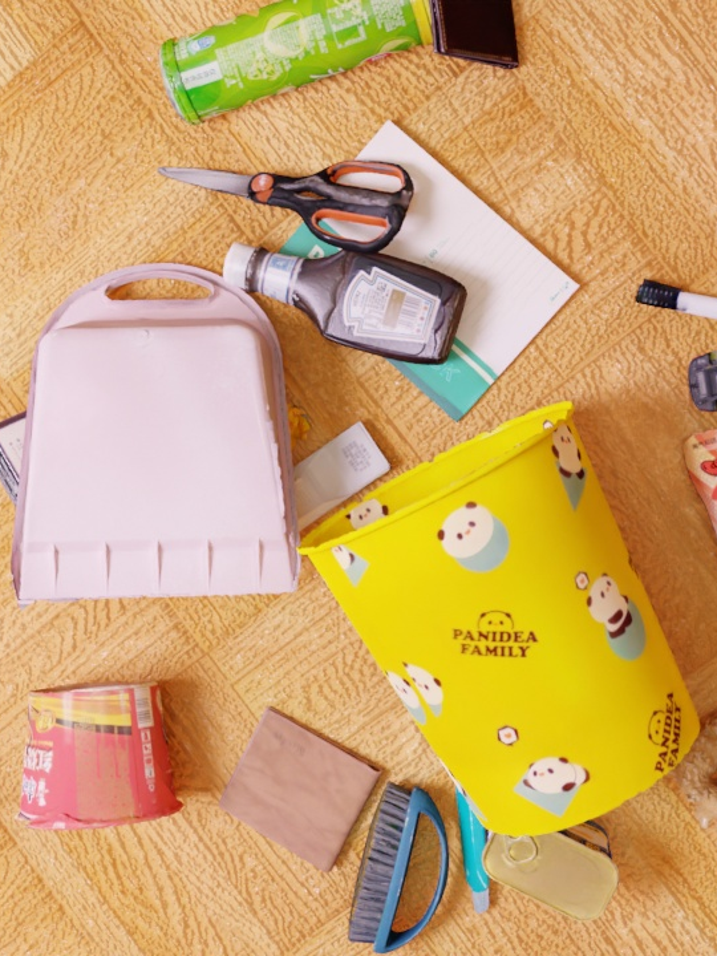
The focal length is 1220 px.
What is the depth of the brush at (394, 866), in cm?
101.2
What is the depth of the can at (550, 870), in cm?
97.6
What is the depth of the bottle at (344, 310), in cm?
98.9
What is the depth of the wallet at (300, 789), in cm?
104.4
